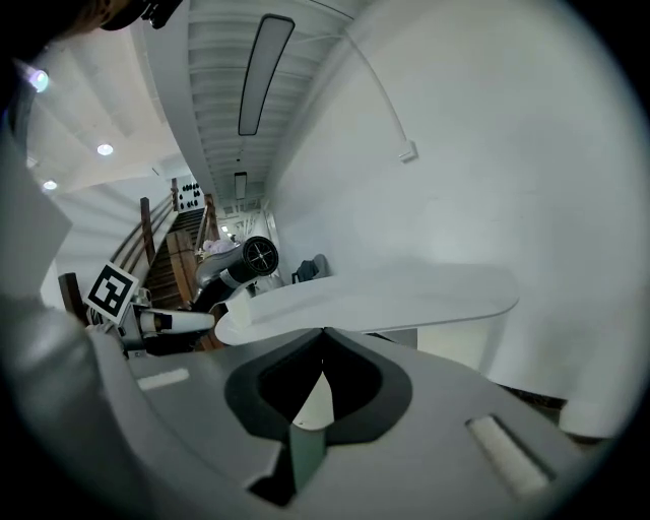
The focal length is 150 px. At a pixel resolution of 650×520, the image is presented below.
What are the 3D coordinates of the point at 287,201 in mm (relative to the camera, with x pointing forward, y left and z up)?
(2286, 585, 861)

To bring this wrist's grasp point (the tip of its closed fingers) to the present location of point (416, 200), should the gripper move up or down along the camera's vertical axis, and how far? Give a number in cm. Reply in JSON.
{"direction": "up", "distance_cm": 34.2}

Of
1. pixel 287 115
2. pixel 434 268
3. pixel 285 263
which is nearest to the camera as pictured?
pixel 434 268

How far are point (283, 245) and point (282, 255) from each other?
1.374 feet

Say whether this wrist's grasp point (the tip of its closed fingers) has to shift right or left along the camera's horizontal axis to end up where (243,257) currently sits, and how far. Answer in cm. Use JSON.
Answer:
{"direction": "left", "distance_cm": 8.0}

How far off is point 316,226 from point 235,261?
5.154 feet

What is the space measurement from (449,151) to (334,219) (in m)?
1.01

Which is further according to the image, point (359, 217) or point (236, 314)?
point (359, 217)

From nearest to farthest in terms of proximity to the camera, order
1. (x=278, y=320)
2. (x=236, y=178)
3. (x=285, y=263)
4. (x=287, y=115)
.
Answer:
(x=278, y=320) < (x=287, y=115) < (x=236, y=178) < (x=285, y=263)

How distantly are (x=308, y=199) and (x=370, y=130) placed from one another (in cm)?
104.7

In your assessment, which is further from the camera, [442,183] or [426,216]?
[426,216]

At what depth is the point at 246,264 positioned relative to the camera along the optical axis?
0.15 metres

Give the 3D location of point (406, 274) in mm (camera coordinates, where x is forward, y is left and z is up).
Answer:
(673, -384, -86)

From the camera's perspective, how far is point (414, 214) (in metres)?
0.73

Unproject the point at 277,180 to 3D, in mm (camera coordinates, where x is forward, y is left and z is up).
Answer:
(2467, 834, 1341)

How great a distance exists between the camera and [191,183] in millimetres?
4591

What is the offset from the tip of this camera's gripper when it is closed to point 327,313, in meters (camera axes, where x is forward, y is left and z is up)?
(0.399, -0.014, -0.141)

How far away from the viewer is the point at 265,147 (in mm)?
2050

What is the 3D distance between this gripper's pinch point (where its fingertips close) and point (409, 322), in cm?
34.3

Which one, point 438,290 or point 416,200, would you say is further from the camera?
point 416,200

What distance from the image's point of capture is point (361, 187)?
995 millimetres

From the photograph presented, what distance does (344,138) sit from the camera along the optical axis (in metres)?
0.97

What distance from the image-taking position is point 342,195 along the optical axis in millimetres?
1185

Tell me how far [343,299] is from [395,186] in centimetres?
67.5

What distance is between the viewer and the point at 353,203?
3.619ft

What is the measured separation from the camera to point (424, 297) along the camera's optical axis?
0.43m

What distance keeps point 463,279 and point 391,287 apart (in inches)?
10.97
